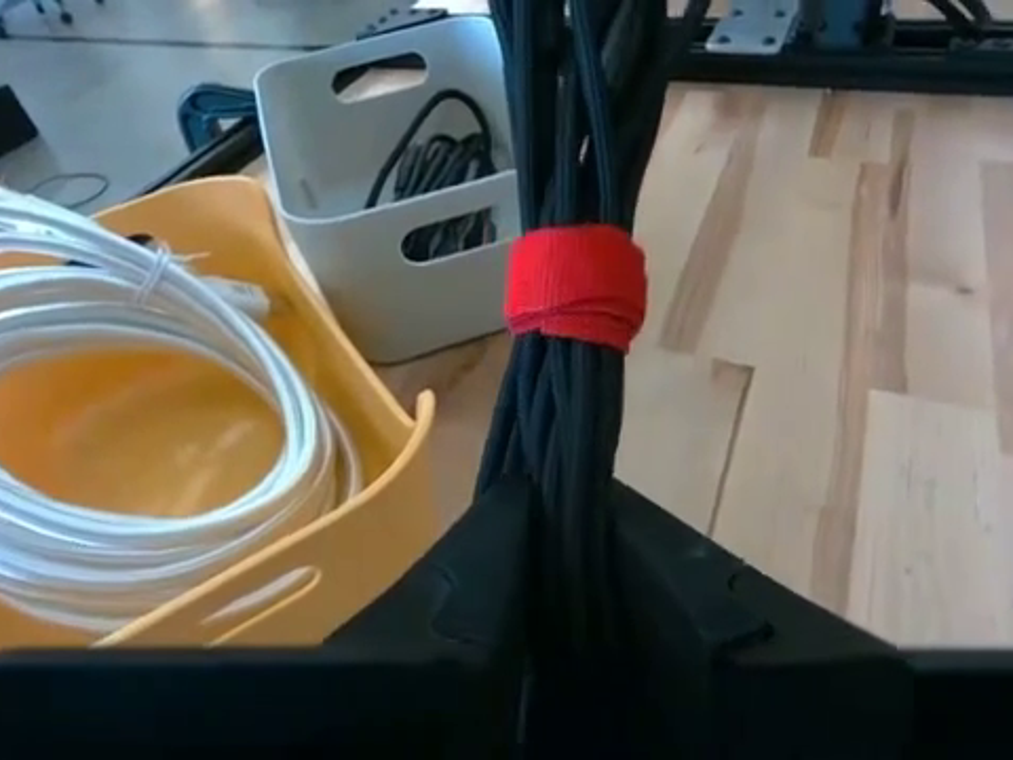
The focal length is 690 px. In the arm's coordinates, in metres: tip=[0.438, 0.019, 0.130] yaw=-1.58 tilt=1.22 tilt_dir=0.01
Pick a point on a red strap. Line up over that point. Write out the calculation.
Red strap: pixel (579, 283)
Where the gripper would land: (561, 505)
Error right in the picture ≈ 0.004 m
Error up in the picture ≈ 0.007 m
Picture right, in the arm's axes = (cos(yaw), sin(yaw)) = (cos(-1.58), sin(-1.58)) = (-0.009, -1.000)
Picture up, in the arm's axes = (-sin(yaw), cos(yaw)) = (1.000, -0.009)
Move = error right * picture right + error up * picture up = 0.004 * (-0.009, -1.000) + 0.007 * (1.000, -0.009) = (0.007, -0.004) m
Target = tip + move = (0.438, 0.019) + (0.007, -0.004) = (0.445, 0.015) m
Length of the move = sqrt(0.007^2 + (-0.004)^2) = 0.008 m
Already lined up (within 0.02 m)? 0.008 < 0.02, so yes
